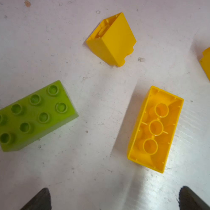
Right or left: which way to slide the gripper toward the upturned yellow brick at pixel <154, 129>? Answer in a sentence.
In this image, the upturned yellow brick at pixel <154, 129> sits on the gripper's right.
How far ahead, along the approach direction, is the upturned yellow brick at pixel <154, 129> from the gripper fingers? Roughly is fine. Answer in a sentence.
The gripper's remaining advance to be level with the upturned yellow brick at pixel <154, 129> is 2 in.
